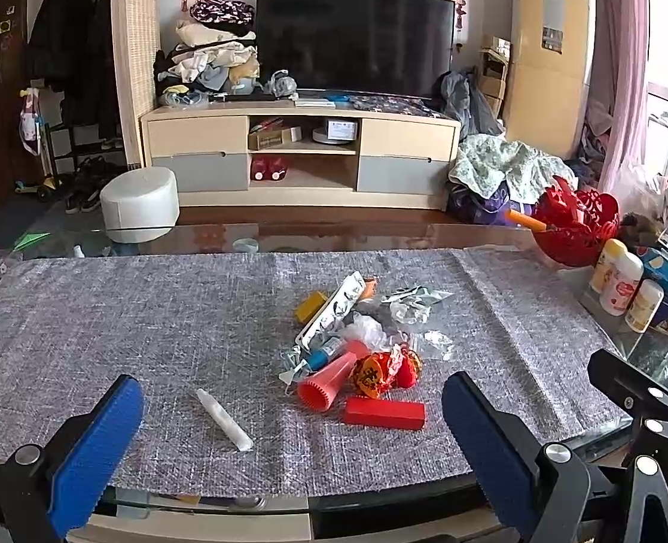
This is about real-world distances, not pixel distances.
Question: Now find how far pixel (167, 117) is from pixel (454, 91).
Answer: 4.8 feet.

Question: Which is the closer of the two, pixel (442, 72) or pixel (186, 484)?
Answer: Pixel (186, 484).

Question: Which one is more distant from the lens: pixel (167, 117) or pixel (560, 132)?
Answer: Pixel (560, 132).

